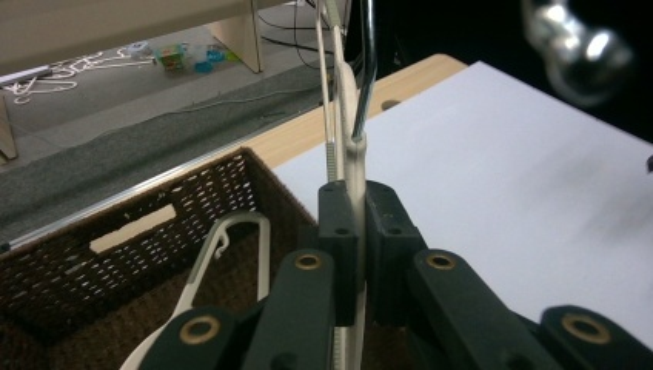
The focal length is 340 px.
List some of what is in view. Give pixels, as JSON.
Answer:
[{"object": "metal hook", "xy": [367, 63]}]

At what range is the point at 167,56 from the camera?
1.881 metres

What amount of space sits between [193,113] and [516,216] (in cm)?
157.8

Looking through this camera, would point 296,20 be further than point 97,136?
Yes

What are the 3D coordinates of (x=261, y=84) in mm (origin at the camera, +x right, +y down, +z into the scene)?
(-361, -556, 1834)

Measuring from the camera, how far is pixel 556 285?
39.1cm

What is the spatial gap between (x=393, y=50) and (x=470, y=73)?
993 mm

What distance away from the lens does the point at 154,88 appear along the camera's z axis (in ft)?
5.923

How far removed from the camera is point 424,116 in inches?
23.15

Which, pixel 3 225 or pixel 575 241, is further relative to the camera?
pixel 3 225

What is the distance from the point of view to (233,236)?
412mm

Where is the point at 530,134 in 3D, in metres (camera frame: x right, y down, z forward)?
(0.346, -0.086, 0.564)

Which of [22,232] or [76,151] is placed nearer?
[22,232]

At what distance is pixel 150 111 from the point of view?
167.6 cm

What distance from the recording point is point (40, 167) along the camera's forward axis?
4.658 feet

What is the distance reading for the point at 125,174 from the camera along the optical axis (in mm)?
1400

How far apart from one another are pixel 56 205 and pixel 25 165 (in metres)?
0.312

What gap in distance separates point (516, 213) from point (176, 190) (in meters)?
0.431
